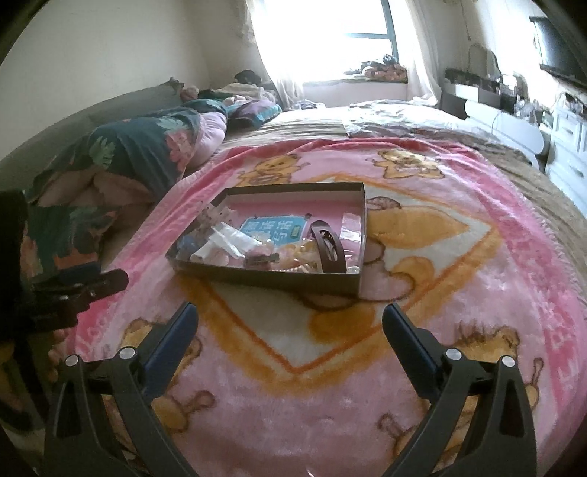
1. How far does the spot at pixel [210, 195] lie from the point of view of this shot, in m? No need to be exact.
0.58m
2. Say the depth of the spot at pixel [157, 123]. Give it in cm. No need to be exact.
55cm
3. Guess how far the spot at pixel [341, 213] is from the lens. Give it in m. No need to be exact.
0.40m
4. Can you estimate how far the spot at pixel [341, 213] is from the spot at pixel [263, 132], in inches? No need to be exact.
37in
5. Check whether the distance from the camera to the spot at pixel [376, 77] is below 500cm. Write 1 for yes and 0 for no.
1
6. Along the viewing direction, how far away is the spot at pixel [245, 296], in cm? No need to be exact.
29cm
